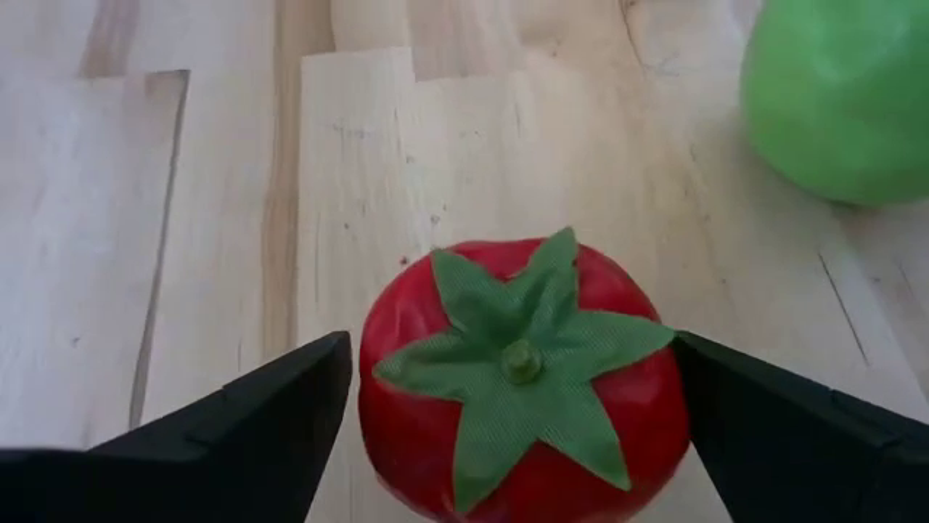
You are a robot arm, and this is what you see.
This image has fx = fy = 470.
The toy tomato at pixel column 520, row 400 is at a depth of 0.075 meters.
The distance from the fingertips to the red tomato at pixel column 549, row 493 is 0.041 meters.
